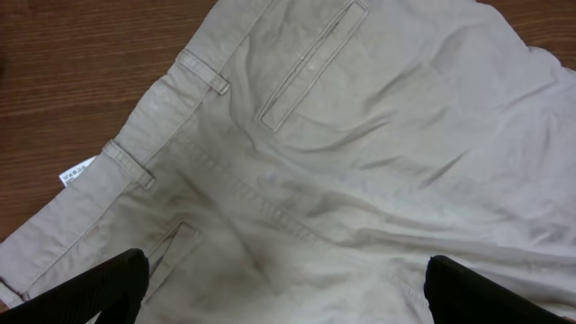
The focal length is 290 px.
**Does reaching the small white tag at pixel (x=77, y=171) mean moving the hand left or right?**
Left.

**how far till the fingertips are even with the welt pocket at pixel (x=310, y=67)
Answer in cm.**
About 23.0 cm.

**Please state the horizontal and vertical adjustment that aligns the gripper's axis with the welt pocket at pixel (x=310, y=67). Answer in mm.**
21 mm right, 31 mm up.

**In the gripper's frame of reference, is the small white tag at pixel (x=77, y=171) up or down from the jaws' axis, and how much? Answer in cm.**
4.9 cm down.

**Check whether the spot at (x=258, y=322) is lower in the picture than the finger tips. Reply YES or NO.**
YES.

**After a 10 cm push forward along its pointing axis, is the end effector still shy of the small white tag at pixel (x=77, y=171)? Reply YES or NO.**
YES.

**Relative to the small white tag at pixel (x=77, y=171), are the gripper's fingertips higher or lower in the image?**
Lower.

